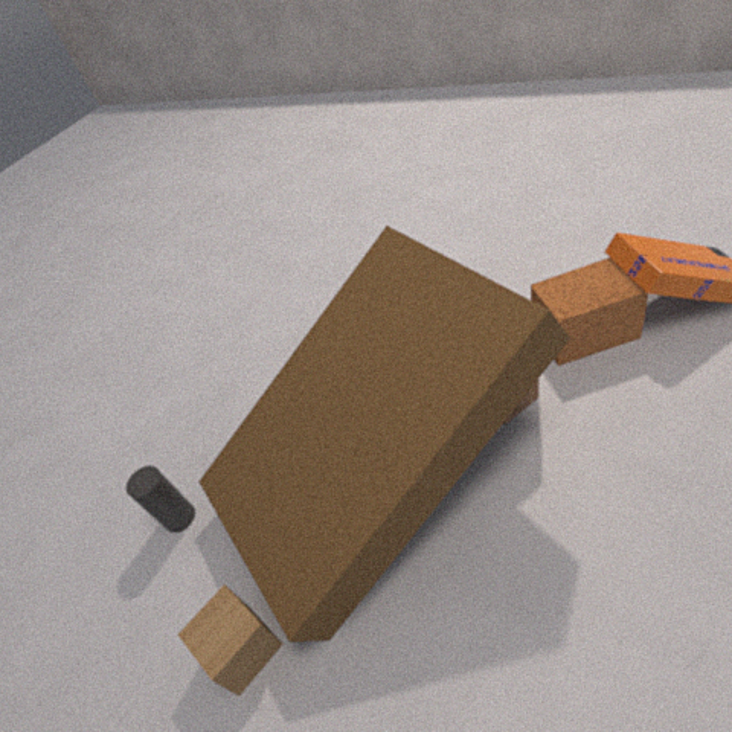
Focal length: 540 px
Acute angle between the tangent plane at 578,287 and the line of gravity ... 90 degrees
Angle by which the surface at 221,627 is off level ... 0 degrees
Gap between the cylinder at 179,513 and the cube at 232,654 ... 82 millimetres
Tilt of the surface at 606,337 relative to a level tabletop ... 90 degrees
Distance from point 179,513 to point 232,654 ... 121 millimetres
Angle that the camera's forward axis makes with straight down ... 45 degrees
